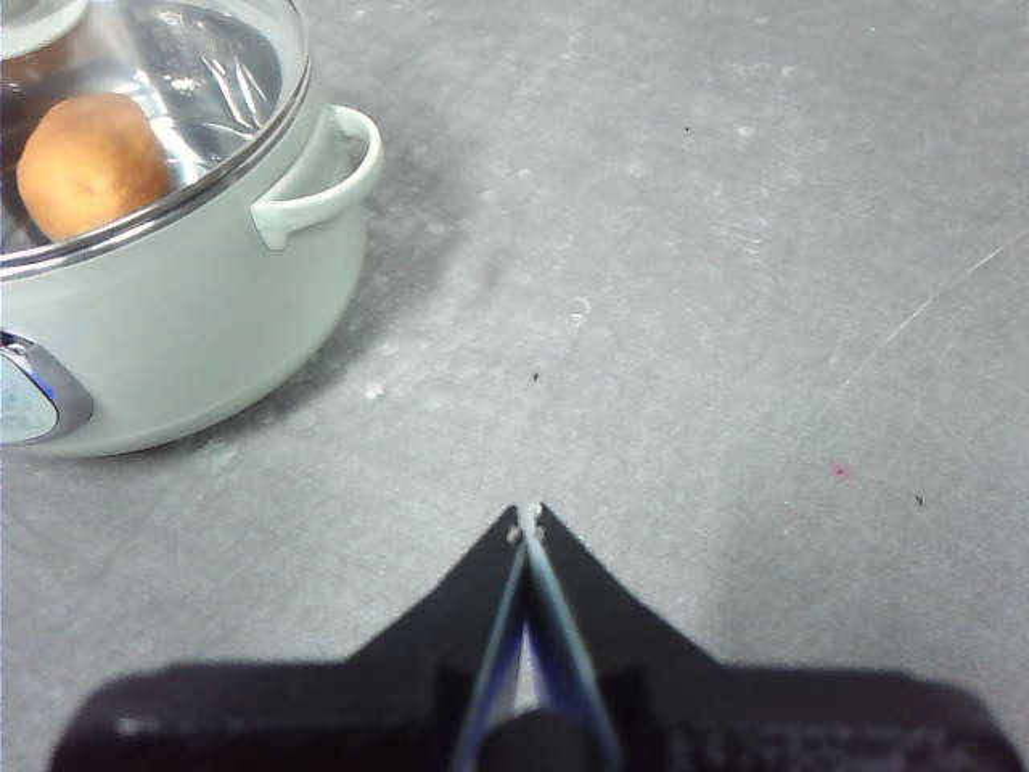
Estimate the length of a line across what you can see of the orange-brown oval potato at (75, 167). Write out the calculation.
True size ≈ 6.4 cm
Endpoints: (22, 194), (150, 130)
Apparent size = √((150 − 22)² + (194 − 130)²) = 143 px
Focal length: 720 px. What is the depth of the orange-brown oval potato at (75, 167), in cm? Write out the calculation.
Depth = focal length × true size ÷ apparent size = 720 × 6.4 ÷ 143 = 32.2 cm
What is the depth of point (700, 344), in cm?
39.9
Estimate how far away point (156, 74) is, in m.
0.396
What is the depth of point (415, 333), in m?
0.406
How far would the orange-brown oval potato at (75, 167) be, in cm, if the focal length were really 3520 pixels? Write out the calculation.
Depth = focal length × true size ÷ apparent size = 3520 × 6.4 ÷ 143 = 157.5 cm
